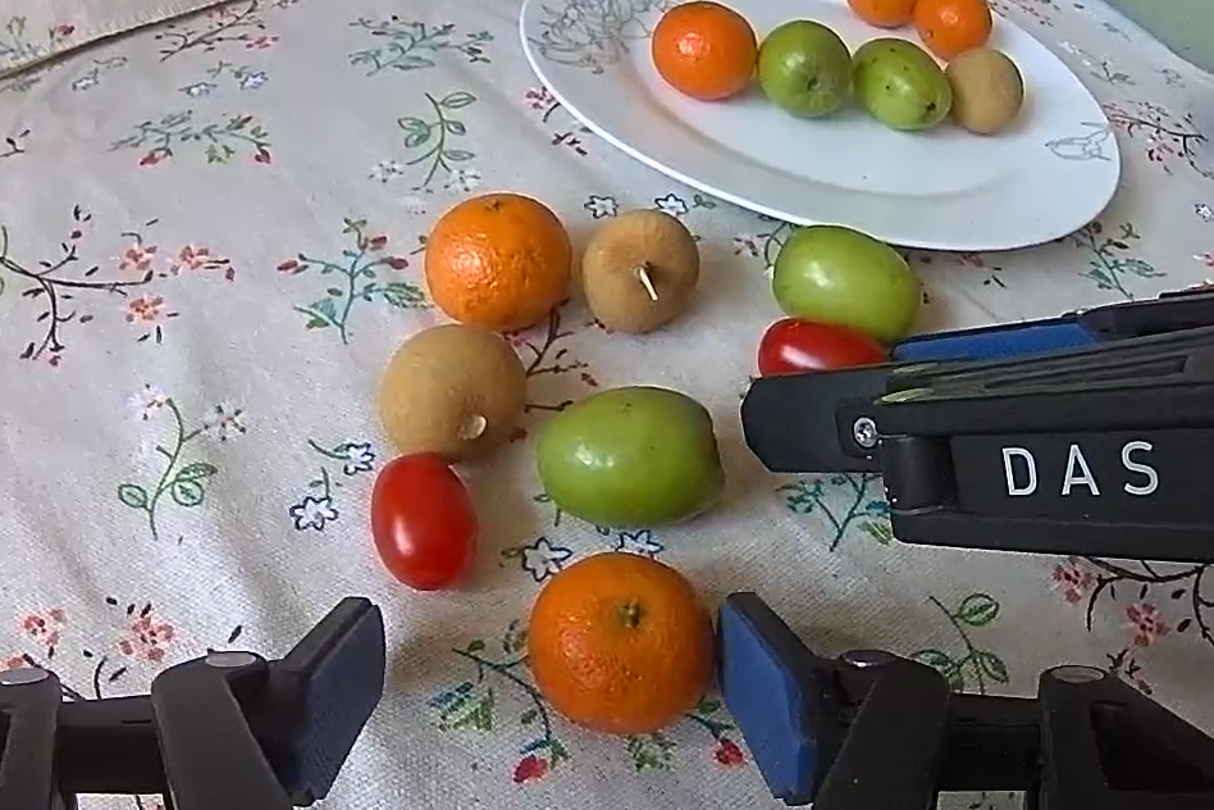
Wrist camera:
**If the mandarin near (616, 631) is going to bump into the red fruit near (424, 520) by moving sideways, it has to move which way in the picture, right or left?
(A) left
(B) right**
A

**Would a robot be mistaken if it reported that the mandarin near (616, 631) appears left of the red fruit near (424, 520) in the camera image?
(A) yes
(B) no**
A

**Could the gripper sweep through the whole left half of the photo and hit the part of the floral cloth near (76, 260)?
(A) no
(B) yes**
B

